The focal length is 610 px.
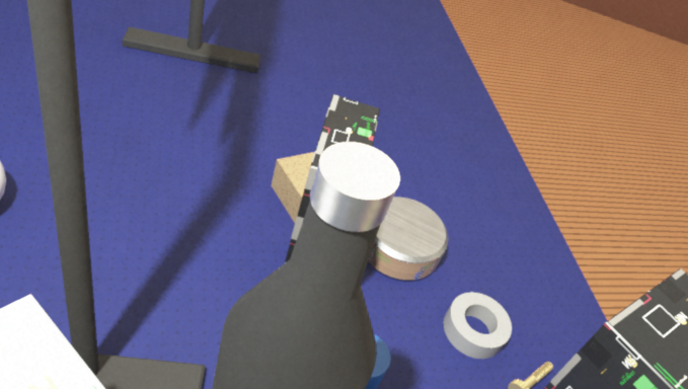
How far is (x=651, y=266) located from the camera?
1.953m

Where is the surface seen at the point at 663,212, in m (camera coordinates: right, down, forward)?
(1.171, 0.065, 2.184)

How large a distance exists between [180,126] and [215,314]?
0.242 m

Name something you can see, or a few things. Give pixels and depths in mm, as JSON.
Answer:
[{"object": "bottle", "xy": [308, 313], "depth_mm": 254}, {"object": "bolt", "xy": [524, 387], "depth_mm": 508}, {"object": "can", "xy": [408, 241], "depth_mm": 575}]

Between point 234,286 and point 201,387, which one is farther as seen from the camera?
point 234,286

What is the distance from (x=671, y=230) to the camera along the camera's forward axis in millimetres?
2118

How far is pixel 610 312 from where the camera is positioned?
1.766 m

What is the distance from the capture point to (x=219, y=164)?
0.640 m

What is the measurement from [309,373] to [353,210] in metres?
0.090

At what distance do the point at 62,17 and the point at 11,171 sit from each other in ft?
1.245

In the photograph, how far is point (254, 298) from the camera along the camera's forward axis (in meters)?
0.278

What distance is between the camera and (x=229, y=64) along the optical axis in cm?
75.7

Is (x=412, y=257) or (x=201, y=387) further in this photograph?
(x=412, y=257)

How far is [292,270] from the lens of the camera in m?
0.253

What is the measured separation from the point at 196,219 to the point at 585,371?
1.189ft

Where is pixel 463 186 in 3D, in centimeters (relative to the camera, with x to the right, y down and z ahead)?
(14.0, -0.9, 70.8)

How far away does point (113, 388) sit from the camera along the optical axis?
440mm
